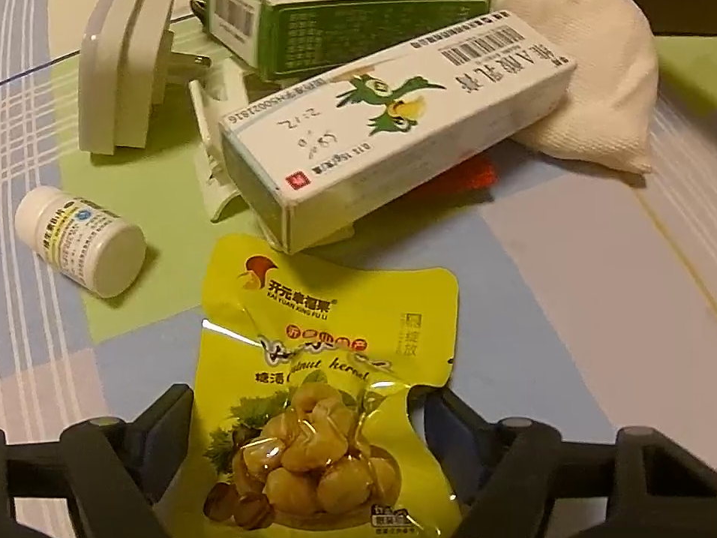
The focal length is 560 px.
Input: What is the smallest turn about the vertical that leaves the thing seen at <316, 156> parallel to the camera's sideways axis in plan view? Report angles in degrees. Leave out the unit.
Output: 36
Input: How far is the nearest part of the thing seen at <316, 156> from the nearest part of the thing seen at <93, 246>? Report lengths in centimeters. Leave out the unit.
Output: 4
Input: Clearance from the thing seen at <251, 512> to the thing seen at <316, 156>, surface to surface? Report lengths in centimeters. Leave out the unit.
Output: 7
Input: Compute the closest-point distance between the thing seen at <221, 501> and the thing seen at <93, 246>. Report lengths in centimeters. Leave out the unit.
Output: 8
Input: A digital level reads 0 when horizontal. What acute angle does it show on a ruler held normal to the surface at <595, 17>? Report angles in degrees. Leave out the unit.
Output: 50
